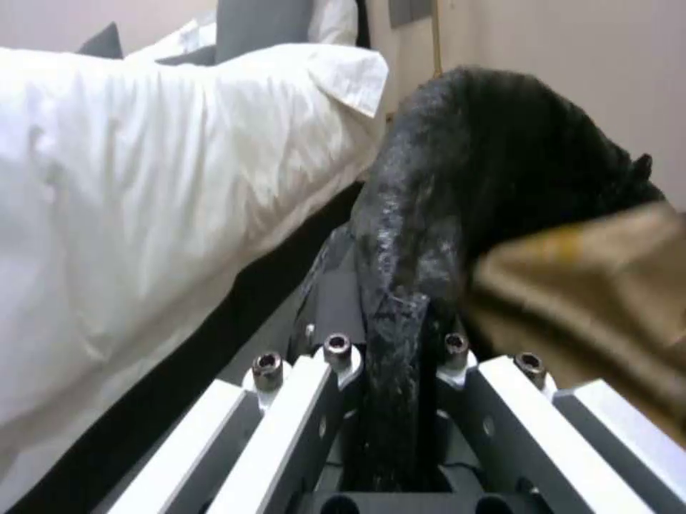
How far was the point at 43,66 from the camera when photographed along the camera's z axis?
34.0 cm

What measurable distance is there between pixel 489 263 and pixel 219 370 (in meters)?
0.494

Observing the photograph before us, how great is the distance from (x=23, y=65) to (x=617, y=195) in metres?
0.483

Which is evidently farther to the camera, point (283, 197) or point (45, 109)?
point (283, 197)

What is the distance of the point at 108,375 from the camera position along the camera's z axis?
354 millimetres

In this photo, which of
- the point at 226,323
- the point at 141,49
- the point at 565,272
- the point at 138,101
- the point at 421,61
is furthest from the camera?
the point at 141,49

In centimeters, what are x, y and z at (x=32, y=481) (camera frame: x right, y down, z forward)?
(-26.0, 13.8, 29.0)

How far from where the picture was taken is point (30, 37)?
1866 millimetres

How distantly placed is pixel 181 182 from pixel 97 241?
4.70 inches

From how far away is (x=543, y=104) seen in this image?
0.168 m

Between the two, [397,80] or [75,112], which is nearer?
[75,112]

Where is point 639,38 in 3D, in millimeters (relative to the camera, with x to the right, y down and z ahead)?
(919, -521, 1086)

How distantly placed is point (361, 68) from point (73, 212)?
0.704m

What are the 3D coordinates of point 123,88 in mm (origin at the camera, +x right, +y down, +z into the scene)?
(-255, -149, 400)

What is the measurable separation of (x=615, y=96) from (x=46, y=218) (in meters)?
1.471

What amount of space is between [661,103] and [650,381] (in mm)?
1368

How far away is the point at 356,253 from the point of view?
11.8 centimetres

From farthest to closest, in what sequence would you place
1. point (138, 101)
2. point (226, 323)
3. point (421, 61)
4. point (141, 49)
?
point (141, 49) → point (421, 61) → point (226, 323) → point (138, 101)

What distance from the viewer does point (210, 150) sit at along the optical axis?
19.06 inches

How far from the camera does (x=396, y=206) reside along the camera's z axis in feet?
0.372

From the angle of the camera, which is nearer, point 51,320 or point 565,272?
point 565,272

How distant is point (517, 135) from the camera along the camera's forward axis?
0.543 ft

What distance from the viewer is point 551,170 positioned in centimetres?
18.5
